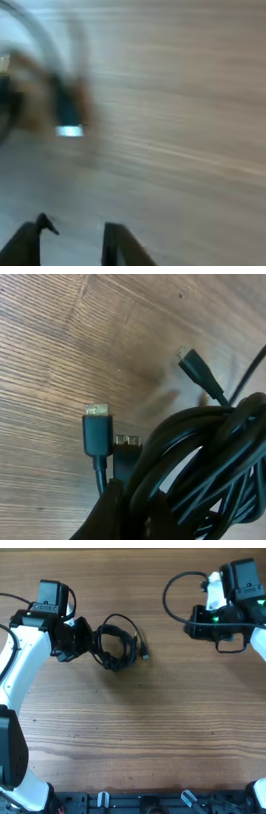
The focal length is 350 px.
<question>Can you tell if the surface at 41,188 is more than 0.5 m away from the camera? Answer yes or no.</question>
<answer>no</answer>
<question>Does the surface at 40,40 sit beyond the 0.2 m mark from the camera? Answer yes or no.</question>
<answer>yes</answer>
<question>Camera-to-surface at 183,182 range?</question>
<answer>0.263 m</answer>
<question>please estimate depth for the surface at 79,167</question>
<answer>0.286 m</answer>
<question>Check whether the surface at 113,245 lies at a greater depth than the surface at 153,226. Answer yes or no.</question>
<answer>no</answer>
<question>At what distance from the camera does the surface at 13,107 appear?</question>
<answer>0.298 m</answer>
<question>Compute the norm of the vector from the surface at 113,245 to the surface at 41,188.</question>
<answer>0.227 m</answer>
